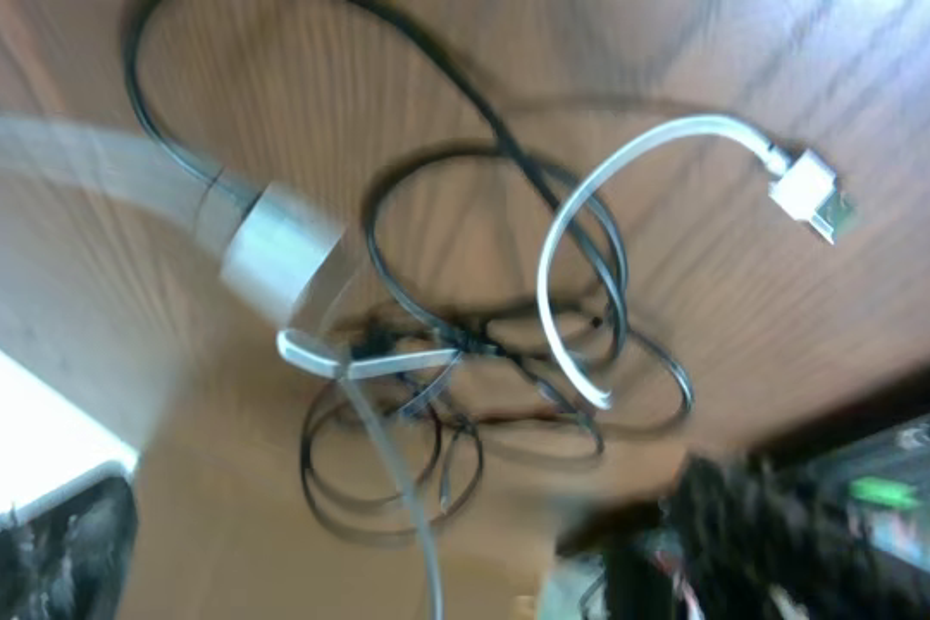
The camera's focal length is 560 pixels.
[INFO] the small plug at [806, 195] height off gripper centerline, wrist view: 1.2 inches up
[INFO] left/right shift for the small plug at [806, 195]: 5.1 inches to the right
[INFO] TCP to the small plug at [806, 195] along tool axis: 4.0 inches
